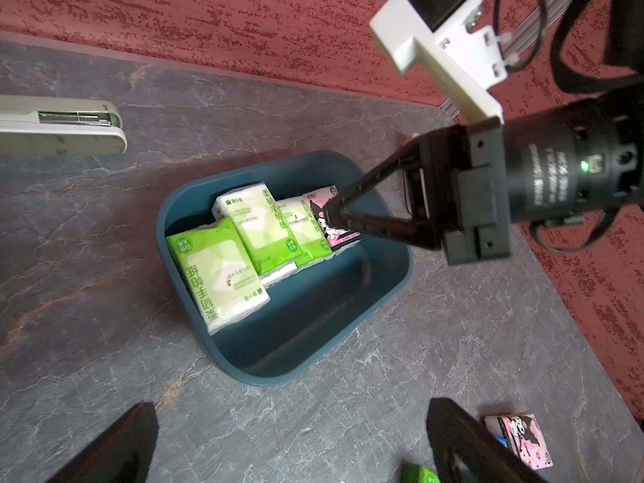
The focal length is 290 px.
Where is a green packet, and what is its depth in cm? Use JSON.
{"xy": [226, 290], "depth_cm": 21.2}
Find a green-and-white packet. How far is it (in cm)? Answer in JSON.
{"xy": [294, 207], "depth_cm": 31.5}
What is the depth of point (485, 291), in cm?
46.8
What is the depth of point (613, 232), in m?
0.544
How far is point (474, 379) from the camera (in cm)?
37.7
